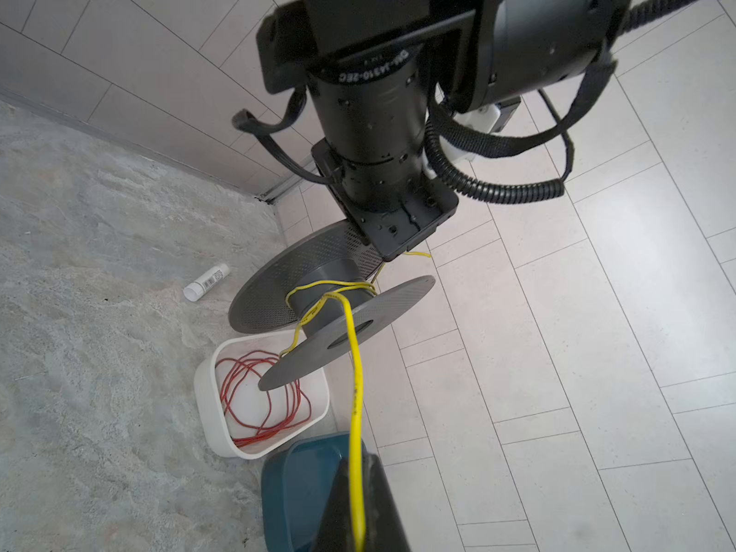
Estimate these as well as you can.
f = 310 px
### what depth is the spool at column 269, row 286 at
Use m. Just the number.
0.266

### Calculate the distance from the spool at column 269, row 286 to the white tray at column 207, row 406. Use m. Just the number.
0.252

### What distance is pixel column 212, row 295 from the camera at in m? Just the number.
0.534

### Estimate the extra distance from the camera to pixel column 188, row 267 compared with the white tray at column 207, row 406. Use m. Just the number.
0.106

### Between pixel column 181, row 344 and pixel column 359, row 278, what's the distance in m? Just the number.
0.323

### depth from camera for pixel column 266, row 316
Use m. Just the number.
0.300

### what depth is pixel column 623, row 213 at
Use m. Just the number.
0.515

